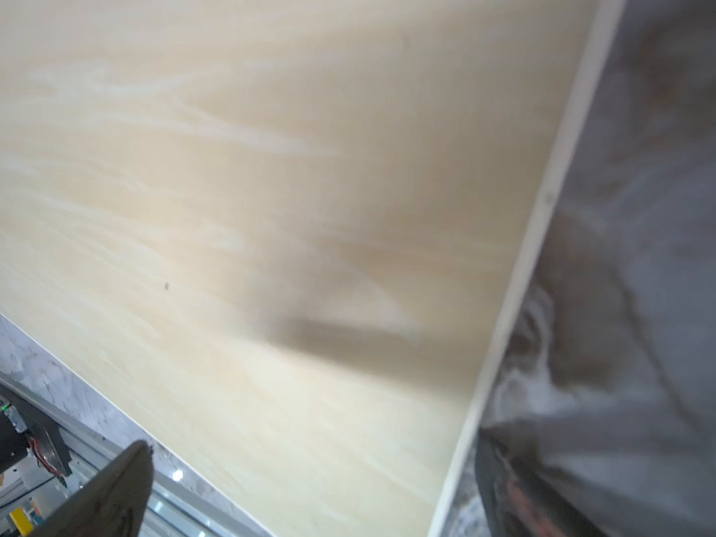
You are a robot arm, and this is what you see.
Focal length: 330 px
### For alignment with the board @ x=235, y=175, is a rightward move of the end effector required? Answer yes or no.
No

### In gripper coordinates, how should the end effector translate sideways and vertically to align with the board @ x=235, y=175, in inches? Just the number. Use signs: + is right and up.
[-1.0, 2.6]

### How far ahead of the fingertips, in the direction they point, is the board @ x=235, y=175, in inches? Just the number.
1.6

